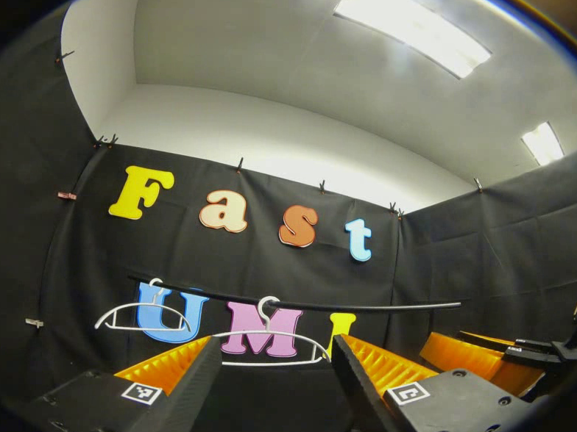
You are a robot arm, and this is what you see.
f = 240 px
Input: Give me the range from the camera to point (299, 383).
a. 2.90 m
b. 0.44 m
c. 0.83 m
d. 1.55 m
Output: c. 0.83 m
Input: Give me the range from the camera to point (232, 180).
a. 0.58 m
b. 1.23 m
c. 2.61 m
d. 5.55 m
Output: b. 1.23 m
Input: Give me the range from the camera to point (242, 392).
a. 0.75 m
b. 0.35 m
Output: a. 0.75 m
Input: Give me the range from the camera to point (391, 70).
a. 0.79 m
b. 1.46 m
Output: b. 1.46 m
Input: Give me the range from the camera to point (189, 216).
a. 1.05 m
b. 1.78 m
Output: a. 1.05 m
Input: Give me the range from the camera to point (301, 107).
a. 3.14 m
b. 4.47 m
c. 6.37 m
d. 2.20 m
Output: d. 2.20 m
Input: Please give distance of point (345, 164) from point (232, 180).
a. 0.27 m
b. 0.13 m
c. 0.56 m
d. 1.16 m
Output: d. 1.16 m
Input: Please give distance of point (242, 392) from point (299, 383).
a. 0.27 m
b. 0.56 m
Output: a. 0.27 m
